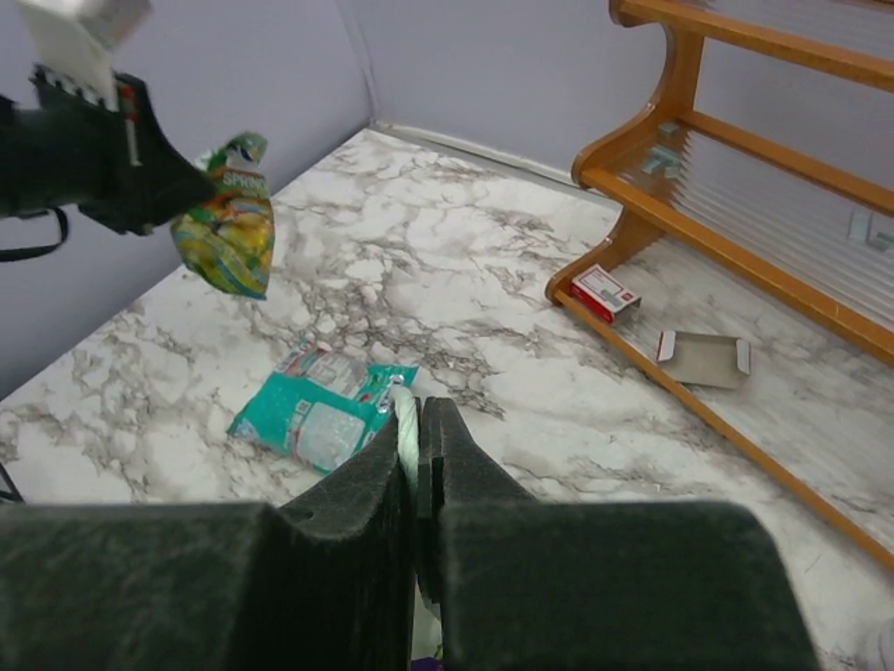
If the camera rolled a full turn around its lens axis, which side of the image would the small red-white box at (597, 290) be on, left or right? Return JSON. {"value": "right"}
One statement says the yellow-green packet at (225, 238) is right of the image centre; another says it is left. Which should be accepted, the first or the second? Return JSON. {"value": "the second"}
